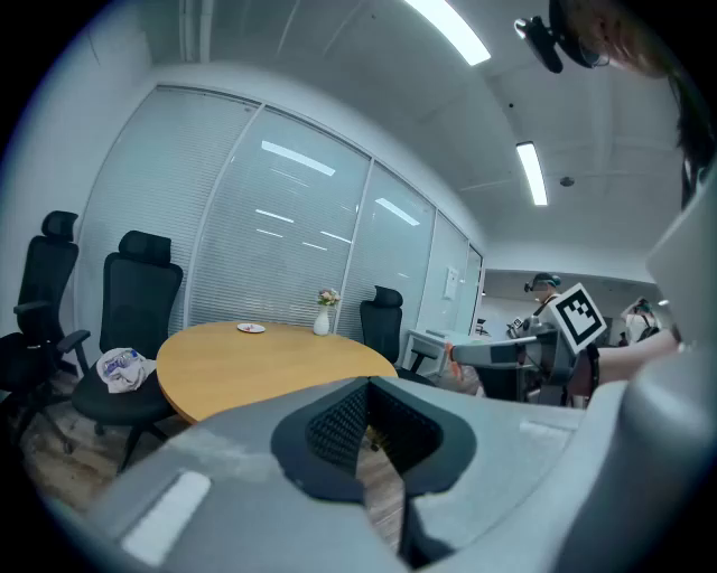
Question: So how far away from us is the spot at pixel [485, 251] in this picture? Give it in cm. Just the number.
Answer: 313.9

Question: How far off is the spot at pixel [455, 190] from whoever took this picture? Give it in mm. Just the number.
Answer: 2268

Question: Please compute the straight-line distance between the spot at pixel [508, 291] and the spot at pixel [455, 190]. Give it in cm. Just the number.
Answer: 254.4

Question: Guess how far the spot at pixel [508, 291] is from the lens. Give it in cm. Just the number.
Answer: 307.7

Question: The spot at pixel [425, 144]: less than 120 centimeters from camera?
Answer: nope

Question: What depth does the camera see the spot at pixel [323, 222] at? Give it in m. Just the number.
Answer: 1.232

